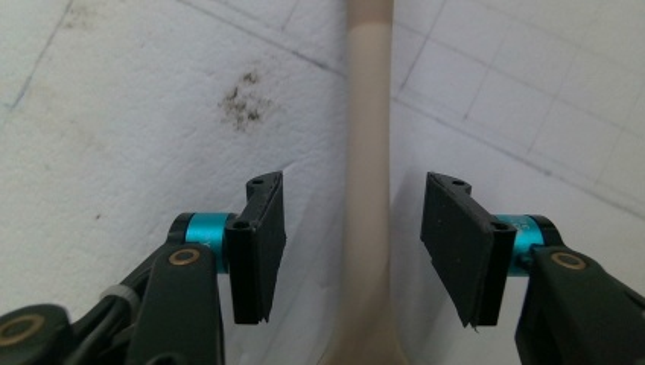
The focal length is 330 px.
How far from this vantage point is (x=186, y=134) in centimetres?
11.4

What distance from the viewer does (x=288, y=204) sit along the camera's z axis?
11.0 centimetres

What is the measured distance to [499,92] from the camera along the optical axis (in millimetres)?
110

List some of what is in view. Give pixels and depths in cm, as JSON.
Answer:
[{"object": "handle", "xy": [367, 152], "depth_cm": 10.9}]

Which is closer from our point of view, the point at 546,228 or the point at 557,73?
the point at 546,228

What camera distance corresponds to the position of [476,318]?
68mm

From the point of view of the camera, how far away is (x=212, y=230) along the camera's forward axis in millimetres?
76

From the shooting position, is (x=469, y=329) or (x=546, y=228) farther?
(x=469, y=329)

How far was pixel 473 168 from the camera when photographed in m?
0.108

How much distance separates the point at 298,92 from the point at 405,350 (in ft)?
0.298

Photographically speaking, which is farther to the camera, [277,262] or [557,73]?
[557,73]

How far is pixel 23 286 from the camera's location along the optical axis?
111mm

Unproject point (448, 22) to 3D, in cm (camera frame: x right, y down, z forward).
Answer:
(4.5, -5.6, 11.5)

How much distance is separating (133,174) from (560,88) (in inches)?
5.83

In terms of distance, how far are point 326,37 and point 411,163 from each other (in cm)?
5.4

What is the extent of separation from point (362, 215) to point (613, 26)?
0.108 meters

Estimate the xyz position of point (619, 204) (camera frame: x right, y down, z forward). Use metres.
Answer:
(0.096, 0.007, 0.104)

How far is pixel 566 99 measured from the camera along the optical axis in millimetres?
109
